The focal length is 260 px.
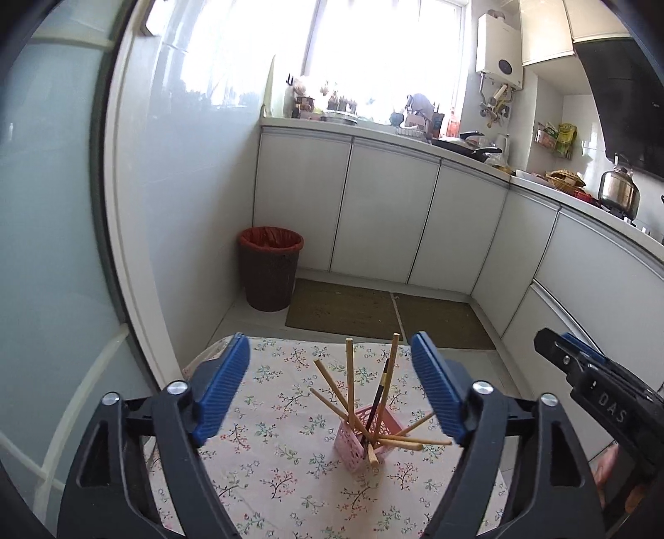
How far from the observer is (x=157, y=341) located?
0.341 metres

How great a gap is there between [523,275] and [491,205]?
1.281 ft

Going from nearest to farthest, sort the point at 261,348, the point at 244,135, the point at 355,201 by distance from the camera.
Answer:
the point at 261,348
the point at 244,135
the point at 355,201

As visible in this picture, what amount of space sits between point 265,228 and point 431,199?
0.760m

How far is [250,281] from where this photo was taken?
1.003m

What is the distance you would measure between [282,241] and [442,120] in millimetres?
1277

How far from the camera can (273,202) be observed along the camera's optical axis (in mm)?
1115

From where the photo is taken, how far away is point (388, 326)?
1.096 metres

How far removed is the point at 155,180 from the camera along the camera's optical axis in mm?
406

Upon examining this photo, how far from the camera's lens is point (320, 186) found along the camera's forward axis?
1.071 metres

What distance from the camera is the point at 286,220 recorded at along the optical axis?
1154 millimetres

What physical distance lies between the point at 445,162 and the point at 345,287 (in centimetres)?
79.1

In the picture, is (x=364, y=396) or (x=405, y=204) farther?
(x=405, y=204)

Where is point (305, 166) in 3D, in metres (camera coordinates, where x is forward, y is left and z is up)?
(1.030, 0.113, 0.454)

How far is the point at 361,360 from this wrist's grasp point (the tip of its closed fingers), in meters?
0.441

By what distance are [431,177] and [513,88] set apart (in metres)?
1.167

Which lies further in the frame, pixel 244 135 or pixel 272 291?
pixel 272 291

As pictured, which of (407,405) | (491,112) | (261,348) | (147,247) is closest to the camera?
(147,247)

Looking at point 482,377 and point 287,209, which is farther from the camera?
point 287,209

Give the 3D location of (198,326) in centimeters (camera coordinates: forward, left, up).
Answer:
(73.8, 43.3, -17.6)

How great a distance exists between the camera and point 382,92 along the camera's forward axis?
1364 mm

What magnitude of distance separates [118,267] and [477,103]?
6.435 feet

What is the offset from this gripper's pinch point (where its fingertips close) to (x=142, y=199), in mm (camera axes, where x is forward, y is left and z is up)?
(128, 250, 130)

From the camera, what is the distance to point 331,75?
1326 millimetres

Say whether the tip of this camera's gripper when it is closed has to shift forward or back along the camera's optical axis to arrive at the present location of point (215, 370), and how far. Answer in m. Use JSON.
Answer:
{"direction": "back", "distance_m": 0.042}

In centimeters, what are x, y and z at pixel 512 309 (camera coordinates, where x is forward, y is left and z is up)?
(91.4, -79.4, -16.8)

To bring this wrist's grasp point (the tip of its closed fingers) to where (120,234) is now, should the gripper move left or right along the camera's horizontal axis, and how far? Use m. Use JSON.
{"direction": "left", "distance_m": 0.257}
